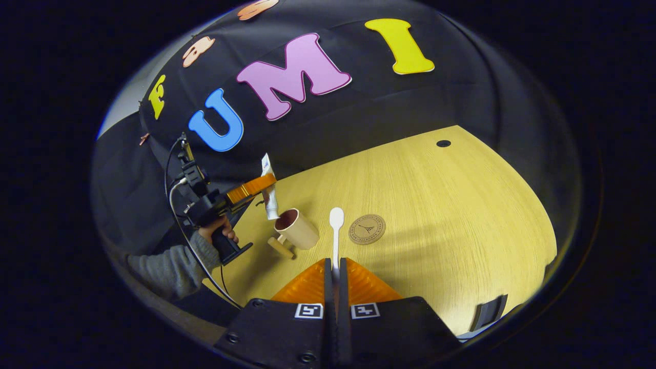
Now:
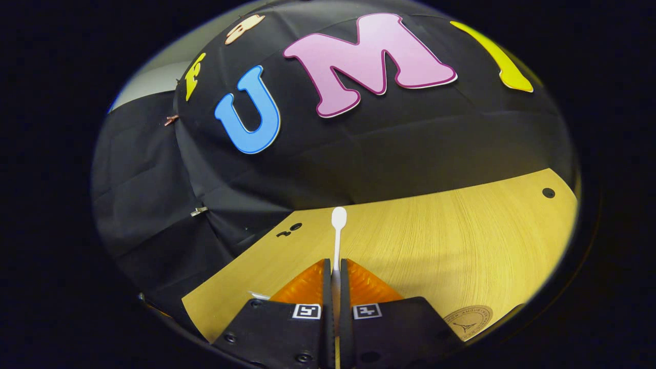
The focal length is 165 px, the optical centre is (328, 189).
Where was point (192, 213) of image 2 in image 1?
[185, 210]
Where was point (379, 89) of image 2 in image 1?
[301, 99]
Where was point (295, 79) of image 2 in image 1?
[247, 97]
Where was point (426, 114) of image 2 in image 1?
[334, 108]
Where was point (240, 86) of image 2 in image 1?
[207, 104]
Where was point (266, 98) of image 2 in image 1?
[229, 111]
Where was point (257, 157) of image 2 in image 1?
[228, 152]
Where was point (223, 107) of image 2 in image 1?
[195, 121]
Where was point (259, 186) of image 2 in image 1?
[234, 173]
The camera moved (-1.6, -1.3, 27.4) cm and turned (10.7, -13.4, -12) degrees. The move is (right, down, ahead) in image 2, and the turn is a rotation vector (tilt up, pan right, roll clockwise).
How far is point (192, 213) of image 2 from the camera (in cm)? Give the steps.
Same point in image 1: (185, 210)
Lens distortion: too large to triangulate
Estimated depth ≈ 68.1 cm
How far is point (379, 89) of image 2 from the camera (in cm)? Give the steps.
Same point in image 1: (301, 99)
Lens distortion: too large to triangulate
Estimated depth ≈ 30.5 cm
